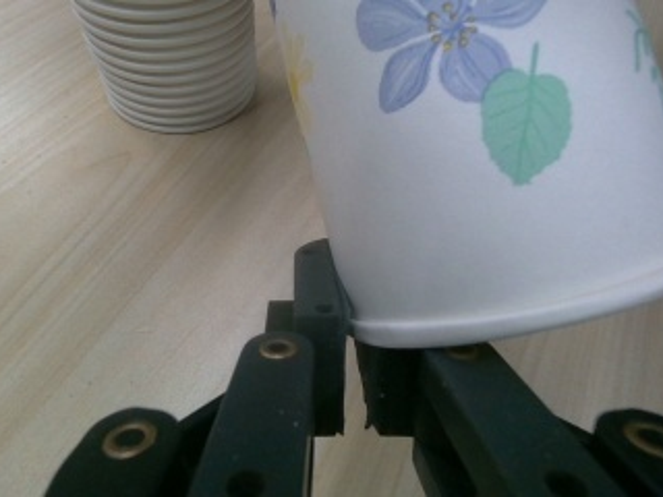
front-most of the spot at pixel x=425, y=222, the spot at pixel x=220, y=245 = spot at pixel x=425, y=222
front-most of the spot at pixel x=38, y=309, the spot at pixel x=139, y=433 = spot at pixel x=139, y=433
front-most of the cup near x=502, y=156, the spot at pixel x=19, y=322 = cup near x=502, y=156
